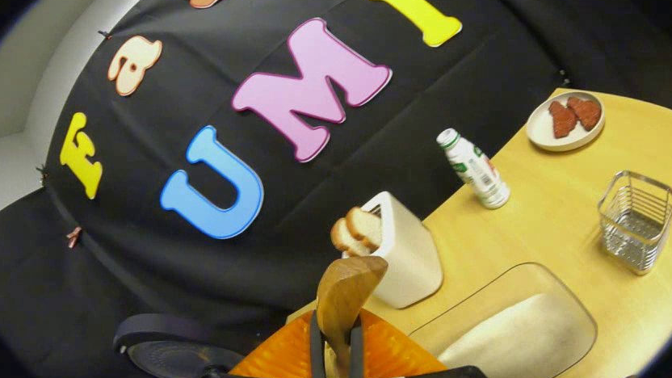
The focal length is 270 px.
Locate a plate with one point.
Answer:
[564, 119]

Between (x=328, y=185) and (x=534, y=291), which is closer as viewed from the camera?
(x=534, y=291)

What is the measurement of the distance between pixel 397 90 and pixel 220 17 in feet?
1.967

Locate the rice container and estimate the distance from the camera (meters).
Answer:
(515,338), 0.208 meters

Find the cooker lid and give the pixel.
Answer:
(172,358)

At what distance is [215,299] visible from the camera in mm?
733

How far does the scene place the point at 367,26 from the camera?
579 millimetres

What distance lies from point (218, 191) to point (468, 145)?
653 mm

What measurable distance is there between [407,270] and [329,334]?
333 millimetres

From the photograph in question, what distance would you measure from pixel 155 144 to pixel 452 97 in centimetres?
89.3

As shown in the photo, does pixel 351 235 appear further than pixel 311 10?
No

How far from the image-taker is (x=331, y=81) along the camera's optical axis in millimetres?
630

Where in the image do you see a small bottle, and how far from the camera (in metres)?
[475,170], 0.431 metres

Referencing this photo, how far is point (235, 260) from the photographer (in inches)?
29.07

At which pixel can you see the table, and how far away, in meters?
(543, 237), 0.310 meters

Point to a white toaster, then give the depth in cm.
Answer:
(402, 253), 39.2 cm

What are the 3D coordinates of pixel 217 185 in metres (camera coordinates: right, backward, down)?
(-0.343, -0.697, -0.013)

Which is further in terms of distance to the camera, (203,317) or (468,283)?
(203,317)

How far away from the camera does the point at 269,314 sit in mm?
760

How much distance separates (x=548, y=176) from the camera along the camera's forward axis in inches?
14.88

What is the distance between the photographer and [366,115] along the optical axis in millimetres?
653

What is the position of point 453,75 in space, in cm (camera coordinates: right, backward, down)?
(33.0, -61.0, -36.4)

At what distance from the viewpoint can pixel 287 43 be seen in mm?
596
